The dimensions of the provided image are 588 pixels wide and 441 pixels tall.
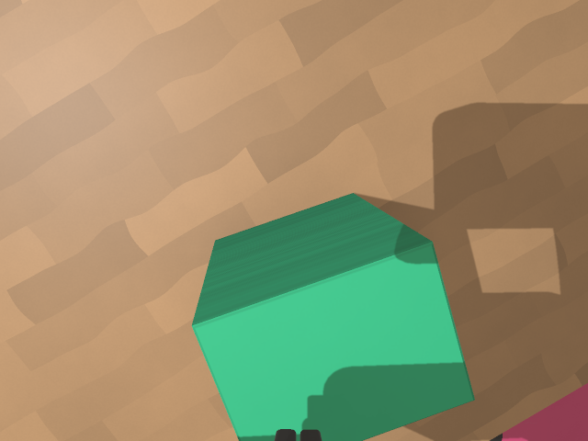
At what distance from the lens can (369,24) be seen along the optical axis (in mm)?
200

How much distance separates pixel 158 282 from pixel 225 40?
0.111 meters

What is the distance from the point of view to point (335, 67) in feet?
0.663

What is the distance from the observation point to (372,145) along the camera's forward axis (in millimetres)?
211

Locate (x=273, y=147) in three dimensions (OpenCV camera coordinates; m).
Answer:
(-0.009, -0.033, 0.206)

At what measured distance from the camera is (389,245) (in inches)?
5.11

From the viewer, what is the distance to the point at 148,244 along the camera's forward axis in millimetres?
209

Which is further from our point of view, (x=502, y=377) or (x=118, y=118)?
(x=502, y=377)

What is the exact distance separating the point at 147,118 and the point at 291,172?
0.067 meters

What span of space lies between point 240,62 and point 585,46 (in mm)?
158

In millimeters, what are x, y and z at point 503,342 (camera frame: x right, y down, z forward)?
(108, 63, 238)

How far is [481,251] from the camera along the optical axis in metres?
0.226

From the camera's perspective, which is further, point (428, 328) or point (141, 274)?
point (141, 274)

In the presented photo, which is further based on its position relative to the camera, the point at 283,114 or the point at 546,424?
the point at 546,424

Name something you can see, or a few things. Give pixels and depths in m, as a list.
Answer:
- box (329, 325): 0.123 m

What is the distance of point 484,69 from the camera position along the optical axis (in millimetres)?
209

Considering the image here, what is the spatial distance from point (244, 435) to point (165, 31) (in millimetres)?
158

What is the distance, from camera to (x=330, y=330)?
4.86 inches
